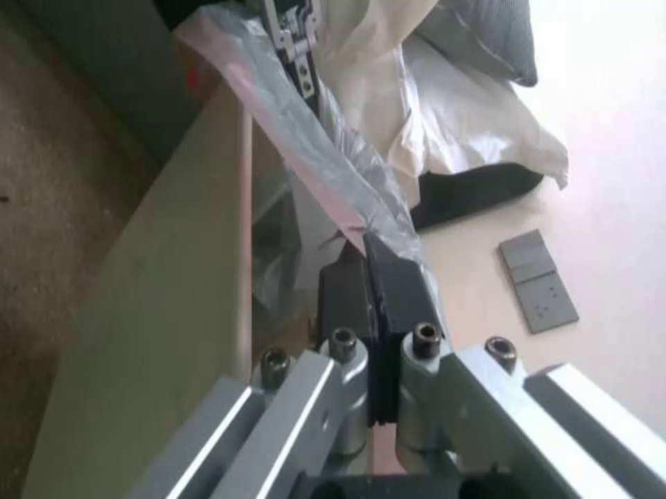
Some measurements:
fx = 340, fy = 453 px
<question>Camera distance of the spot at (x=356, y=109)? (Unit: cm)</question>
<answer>The camera is 44.1 cm from the spot at (x=356, y=109).</answer>
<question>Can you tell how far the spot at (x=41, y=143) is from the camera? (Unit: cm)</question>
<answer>About 48.3 cm.</answer>
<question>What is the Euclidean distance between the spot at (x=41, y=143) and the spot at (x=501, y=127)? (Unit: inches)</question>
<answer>Around 26.6 in, point to point.</answer>
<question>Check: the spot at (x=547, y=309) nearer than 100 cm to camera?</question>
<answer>Yes</answer>
